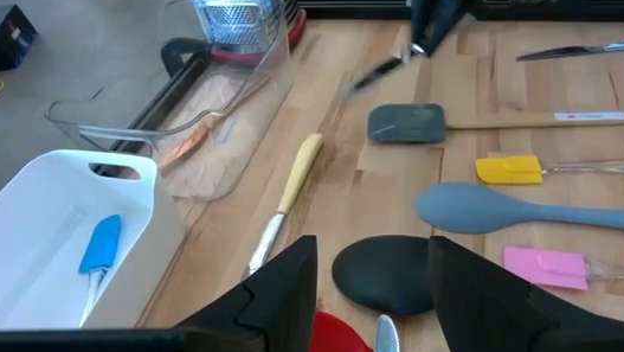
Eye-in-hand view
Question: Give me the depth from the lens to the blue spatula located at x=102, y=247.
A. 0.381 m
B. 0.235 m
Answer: A

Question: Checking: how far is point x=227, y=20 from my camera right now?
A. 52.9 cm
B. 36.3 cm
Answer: A

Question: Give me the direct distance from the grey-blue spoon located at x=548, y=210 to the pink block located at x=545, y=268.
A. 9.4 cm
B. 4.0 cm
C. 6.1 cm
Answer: C

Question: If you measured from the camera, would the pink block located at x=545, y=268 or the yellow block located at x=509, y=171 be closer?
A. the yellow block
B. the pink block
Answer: B

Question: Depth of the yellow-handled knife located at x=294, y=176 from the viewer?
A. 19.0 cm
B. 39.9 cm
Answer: B

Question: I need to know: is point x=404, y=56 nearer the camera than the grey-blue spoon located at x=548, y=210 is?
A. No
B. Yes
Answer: A

